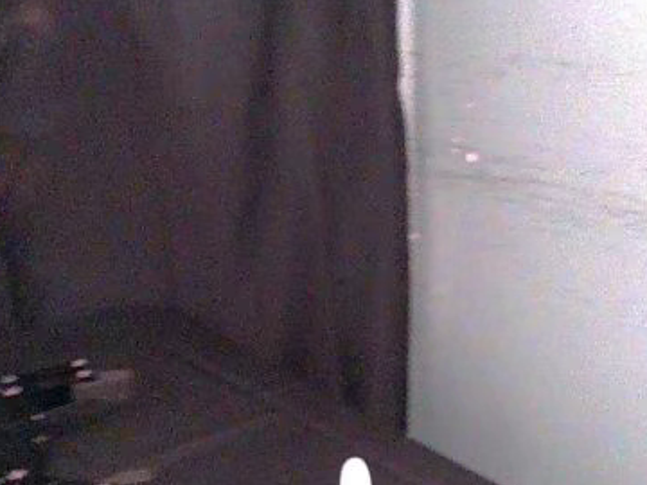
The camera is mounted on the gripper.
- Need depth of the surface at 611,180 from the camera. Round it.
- ~73 centimeters
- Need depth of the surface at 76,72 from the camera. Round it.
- ~79 centimeters
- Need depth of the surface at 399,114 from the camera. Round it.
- ~90 centimeters
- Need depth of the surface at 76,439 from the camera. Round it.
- ~59 centimeters
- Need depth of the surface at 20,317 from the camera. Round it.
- ~84 centimeters
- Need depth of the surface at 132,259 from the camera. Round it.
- ~88 centimeters
